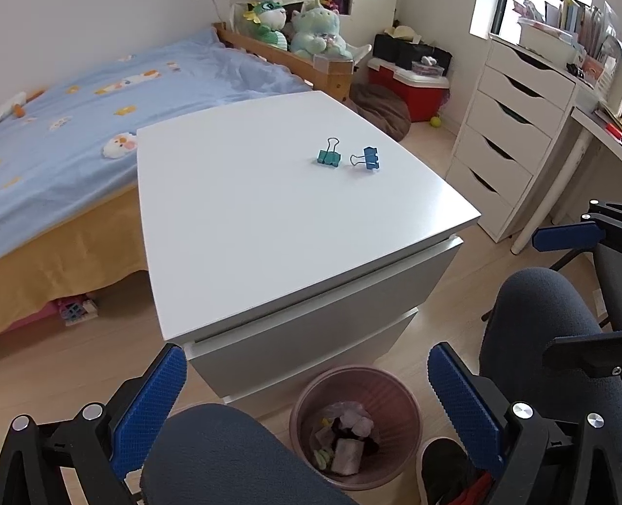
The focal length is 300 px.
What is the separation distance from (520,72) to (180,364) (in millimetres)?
1077

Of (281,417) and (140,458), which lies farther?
(281,417)

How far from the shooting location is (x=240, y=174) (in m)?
0.324

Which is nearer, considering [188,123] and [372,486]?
[372,486]

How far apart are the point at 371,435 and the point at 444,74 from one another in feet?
5.953

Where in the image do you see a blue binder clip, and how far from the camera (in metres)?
[367,157], 0.338 metres

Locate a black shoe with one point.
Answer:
(442, 470)

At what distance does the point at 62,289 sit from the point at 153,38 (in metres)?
1.269

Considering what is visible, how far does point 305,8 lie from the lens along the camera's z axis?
3.658 ft

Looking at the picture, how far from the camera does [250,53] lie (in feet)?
2.887

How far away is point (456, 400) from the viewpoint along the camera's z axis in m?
0.082

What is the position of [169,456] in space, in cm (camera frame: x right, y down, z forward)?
(-10.2, 14.5, 16.0)

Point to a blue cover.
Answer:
(61,141)

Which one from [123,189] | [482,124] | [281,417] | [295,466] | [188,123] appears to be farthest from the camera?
[482,124]

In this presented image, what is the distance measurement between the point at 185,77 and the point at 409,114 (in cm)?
120.4

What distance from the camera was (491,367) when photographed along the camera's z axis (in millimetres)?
273

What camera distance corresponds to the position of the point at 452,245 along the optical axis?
0.342 m

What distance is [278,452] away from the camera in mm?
198

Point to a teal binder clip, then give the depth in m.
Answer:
(328, 153), 0.343 m

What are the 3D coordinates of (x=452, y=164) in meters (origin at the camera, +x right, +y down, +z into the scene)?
(0.562, -0.354, 1.065)

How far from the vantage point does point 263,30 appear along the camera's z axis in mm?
1001

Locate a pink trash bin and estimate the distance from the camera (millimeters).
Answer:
(356, 428), 524 millimeters
